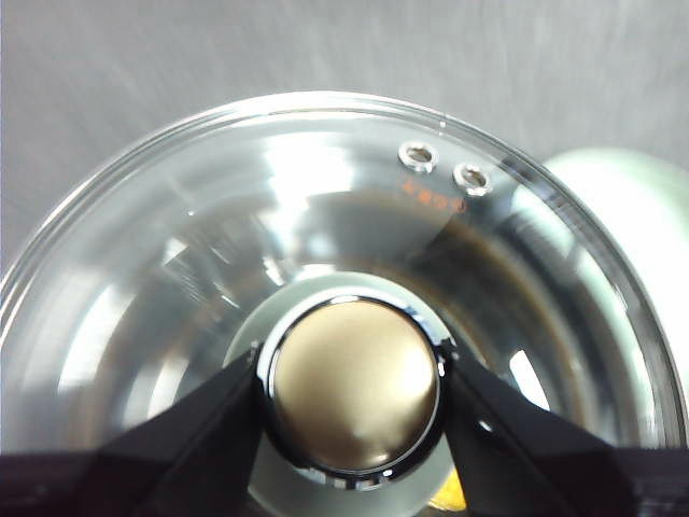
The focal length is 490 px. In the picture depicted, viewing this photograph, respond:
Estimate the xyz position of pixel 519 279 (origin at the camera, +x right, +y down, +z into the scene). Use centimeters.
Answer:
(6.0, 0.7, 17.6)

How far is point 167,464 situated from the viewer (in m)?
0.073

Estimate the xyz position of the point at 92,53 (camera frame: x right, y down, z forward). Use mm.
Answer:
(-231, -183, 436)

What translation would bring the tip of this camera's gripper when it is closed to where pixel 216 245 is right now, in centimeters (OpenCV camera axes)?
(-4.9, -3.2, 4.4)

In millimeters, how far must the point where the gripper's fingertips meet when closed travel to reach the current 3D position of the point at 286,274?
58

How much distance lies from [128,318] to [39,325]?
26mm

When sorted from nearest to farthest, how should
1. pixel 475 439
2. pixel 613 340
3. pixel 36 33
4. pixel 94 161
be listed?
pixel 475 439 → pixel 613 340 → pixel 94 161 → pixel 36 33

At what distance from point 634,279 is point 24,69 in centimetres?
48.8

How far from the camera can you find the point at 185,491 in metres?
0.078

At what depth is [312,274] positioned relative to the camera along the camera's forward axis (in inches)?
7.14

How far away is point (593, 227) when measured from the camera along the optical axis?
17.5 centimetres

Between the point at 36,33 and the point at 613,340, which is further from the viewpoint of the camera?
the point at 36,33

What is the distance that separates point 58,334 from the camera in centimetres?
15.5

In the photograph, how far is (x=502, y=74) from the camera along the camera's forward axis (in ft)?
1.530

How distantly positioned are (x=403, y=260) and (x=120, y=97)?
13.69 inches

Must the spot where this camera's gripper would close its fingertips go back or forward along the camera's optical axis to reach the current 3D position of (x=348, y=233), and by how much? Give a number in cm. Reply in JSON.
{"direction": "forward", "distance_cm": 4.9}

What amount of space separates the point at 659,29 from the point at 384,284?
1.846ft

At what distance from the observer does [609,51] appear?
492mm

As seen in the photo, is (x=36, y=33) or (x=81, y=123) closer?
(x=81, y=123)

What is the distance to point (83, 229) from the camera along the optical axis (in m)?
0.163

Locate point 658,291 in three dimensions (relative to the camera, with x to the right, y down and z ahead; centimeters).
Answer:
(23.4, 2.5, 37.7)

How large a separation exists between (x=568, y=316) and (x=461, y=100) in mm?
325

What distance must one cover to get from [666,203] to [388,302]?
0.401 meters

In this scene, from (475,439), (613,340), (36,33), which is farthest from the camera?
(36,33)

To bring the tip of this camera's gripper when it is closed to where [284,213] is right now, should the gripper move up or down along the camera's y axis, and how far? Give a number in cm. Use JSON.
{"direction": "up", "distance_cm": 4.4}

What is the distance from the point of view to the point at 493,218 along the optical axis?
0.180 m

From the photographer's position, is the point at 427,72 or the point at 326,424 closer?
the point at 326,424
